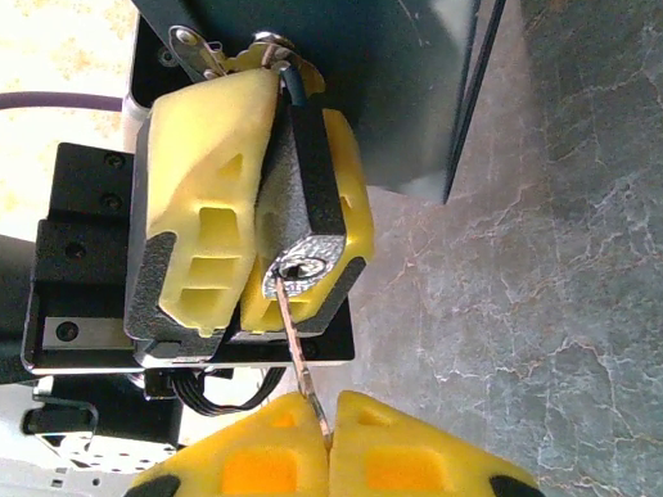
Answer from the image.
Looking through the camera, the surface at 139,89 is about 16.9 cm away.
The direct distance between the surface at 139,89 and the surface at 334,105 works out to 8.7 cm.
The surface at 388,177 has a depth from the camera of 14.6 cm.
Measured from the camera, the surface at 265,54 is 10.7 cm away.
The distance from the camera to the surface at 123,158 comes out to 16.1 cm.
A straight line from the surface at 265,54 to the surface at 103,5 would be 72.5 cm long.
